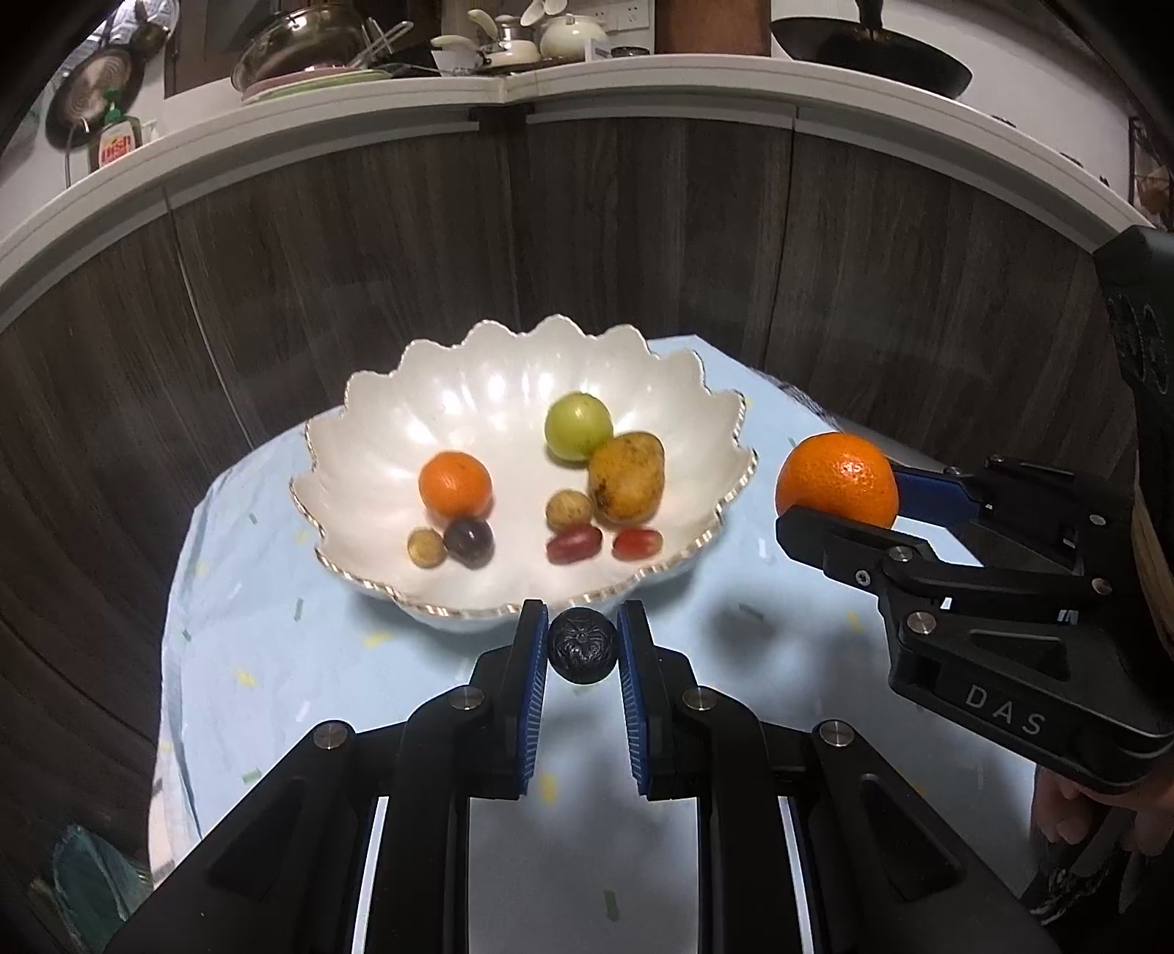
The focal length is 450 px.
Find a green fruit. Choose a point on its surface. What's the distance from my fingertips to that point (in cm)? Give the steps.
Where the fingertips would meet: at (580, 615), depth: about 13.1 cm
Green fruit: at (577, 425), depth: about 29.5 cm
Forward = object depth - fingertip depth = 29.5 - 13.1 = 16.4 cm
Right of the fingertips: about -0.3 cm
Down from the fingertips: about -8.3 cm
Total distance = sqrt(forward^2 + right^2 + down^2) = sqrt(16.4^2 + (-0.3)^2 + (-8.3)^2) = 18.4 cm
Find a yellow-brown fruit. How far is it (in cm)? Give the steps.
Location: (626, 478)
Opposite edges: (588, 480), (665, 480)
Size in the image = 665 - 588 = 77 px
Real size: about 4.5 cm
Distance = focal length * real size / size in the image = 450 * 4.5 / 77 = 26.3 cm
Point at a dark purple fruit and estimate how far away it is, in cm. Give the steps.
Location: (469, 539)
Opposite edges: (444, 543), (494, 543)
Size in the image = 494 - 444 = 50 px
Real size: about 2.9 cm
Distance = focal length * real size / size in the image = 450 * 2.9 / 50 = 26.1 cm
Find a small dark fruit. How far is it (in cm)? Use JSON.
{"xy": [582, 646], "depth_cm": 11.1}
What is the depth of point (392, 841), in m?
0.043
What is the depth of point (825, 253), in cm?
35.5
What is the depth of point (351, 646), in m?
0.222
